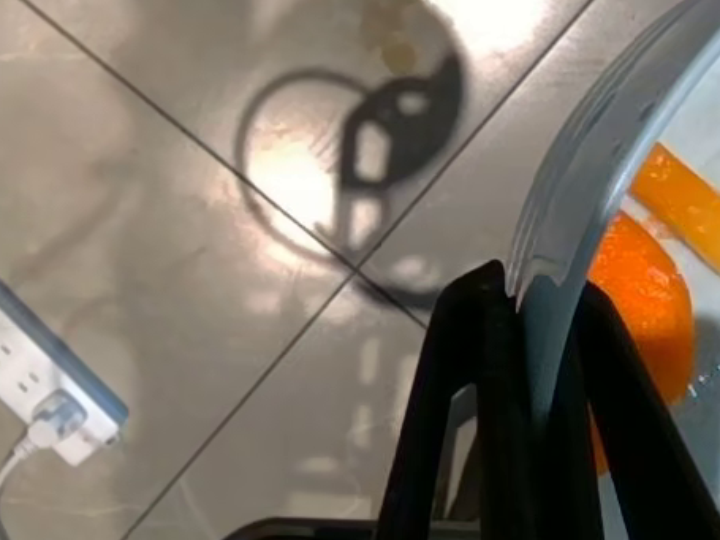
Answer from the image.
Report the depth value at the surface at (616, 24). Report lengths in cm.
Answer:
Approximately 77.9 cm.
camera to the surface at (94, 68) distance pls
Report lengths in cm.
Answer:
Approximately 79.3 cm.
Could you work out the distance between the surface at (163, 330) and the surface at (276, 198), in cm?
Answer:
Approximately 14.1 cm.
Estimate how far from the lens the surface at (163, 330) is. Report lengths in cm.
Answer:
Approximately 84.1 cm.
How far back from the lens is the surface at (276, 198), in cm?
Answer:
Approximately 81.3 cm.
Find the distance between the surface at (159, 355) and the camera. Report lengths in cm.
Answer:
Approximately 84.6 cm.
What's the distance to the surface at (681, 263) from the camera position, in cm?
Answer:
Approximately 13.8 cm.
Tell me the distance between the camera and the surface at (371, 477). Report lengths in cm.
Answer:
Approximately 87.2 cm.
